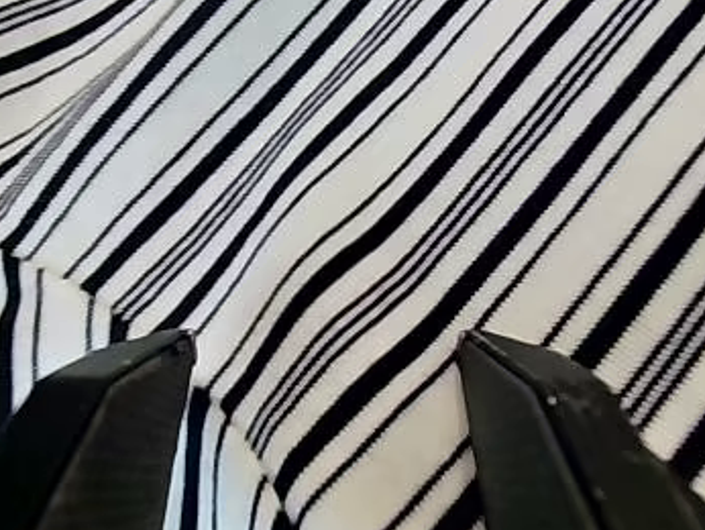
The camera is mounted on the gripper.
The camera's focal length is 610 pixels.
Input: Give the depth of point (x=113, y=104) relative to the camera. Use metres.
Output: About 0.150 m.
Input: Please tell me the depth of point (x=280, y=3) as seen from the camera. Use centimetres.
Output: It's roughly 14.8 cm from the lens.
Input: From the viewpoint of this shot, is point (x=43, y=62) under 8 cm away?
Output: No
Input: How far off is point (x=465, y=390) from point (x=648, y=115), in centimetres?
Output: My estimate is 6.1 cm.
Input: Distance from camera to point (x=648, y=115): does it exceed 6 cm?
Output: Yes
